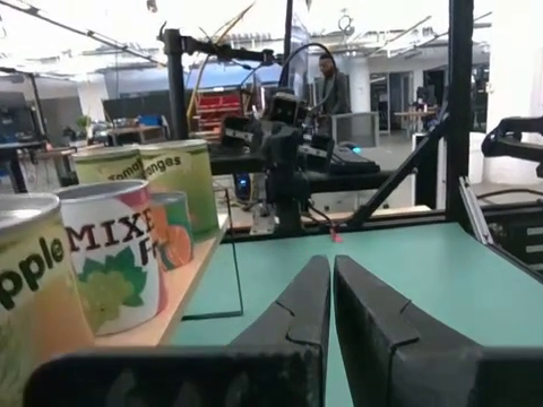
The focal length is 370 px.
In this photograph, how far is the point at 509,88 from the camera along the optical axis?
390.8cm

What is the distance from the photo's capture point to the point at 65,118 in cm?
483.6

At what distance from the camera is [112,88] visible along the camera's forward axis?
4985 millimetres

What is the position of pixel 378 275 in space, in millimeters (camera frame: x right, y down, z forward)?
(173, 116, 578)

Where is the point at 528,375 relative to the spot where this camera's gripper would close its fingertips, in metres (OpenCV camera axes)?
(0.007, -0.003, -0.075)

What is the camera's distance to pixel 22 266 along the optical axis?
0.106 metres

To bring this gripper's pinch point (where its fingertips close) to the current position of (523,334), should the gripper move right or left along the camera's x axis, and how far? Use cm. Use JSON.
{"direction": "right", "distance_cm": 27.2}

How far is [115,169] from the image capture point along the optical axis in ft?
1.204

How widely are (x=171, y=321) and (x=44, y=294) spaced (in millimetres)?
137

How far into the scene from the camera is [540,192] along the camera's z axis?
2.747ft

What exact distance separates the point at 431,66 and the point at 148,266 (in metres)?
5.257

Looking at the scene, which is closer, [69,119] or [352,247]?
[352,247]

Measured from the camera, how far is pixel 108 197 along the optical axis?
0.698 feet

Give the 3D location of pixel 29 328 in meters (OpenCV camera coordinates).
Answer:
(-0.069, 0.036, 0.109)

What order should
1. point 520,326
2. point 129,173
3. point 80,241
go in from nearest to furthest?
point 80,241, point 129,173, point 520,326

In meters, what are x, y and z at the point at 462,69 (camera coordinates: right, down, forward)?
(0.369, -0.260, 0.683)

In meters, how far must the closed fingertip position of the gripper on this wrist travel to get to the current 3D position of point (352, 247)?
0.610

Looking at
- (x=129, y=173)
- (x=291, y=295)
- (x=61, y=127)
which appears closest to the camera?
(x=291, y=295)

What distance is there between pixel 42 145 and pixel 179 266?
15.247 ft

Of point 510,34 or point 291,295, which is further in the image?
point 510,34

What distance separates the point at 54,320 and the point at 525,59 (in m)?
4.831

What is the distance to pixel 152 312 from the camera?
0.242 meters

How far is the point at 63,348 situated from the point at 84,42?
5.415 metres

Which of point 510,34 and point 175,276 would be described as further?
point 510,34

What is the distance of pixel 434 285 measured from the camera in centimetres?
52.7

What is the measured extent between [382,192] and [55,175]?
4911mm

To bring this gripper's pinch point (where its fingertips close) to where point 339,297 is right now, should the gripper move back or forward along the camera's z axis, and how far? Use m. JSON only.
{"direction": "back", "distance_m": 0.019}
